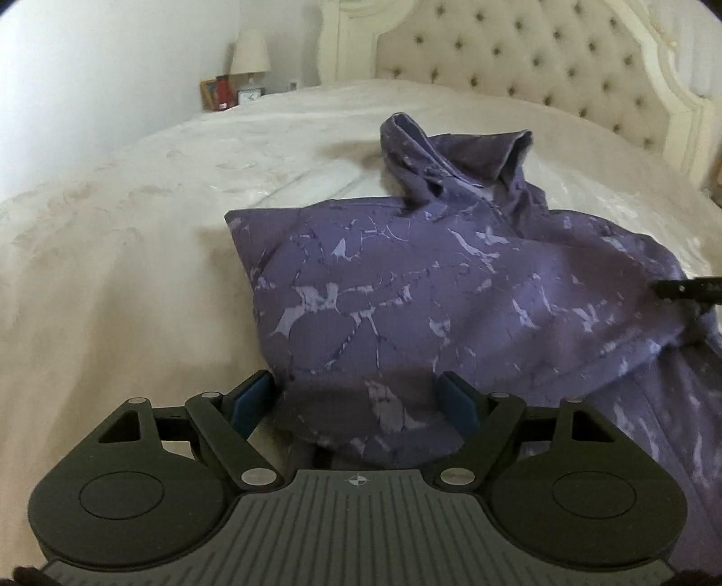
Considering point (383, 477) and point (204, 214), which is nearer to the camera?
point (383, 477)

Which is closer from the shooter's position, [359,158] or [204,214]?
[204,214]

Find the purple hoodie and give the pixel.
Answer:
[406, 288]

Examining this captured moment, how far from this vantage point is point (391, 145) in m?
0.373

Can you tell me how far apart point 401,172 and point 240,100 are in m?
1.290

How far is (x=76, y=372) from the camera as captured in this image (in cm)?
14.2

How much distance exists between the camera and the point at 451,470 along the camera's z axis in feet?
0.209

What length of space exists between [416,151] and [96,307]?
0.354 m

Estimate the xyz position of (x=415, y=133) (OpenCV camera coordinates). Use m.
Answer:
(0.070, -0.205, 0.365)

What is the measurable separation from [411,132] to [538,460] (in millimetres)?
390

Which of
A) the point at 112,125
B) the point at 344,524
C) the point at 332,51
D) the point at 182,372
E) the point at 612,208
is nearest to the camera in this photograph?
the point at 344,524

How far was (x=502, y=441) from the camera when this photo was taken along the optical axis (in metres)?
0.072

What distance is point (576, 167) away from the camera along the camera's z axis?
0.589 meters

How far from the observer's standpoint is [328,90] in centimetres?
95.6

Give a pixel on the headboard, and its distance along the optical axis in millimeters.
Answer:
(533, 59), 862 millimeters

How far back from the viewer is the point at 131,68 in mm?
852

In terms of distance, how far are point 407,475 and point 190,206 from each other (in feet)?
1.144

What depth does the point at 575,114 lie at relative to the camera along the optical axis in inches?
35.86

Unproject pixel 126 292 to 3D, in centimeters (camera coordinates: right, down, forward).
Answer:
(-16.2, -0.8, 19.8)
